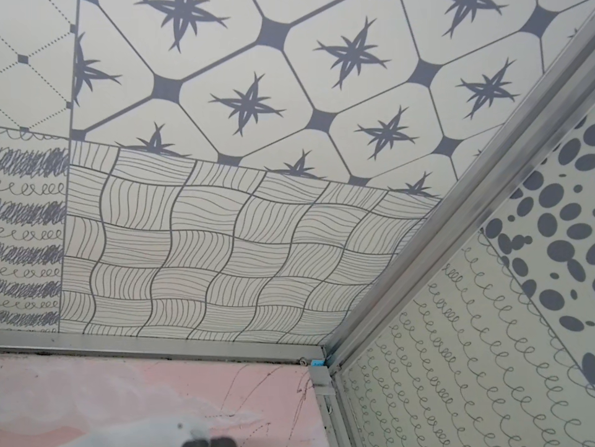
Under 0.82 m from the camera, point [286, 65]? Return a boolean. True
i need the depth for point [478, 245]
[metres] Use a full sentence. Point [478, 245] sits 0.490 m from the camera.
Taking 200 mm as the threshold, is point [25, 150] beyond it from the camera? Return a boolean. True
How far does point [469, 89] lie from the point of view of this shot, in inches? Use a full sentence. From the viewpoint of this photo, point [469, 89] is 15.8 in away.
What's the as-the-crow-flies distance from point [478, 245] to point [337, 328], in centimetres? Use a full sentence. Taking depth into account, point [478, 245] and point [337, 328] are 22.4 cm apart.
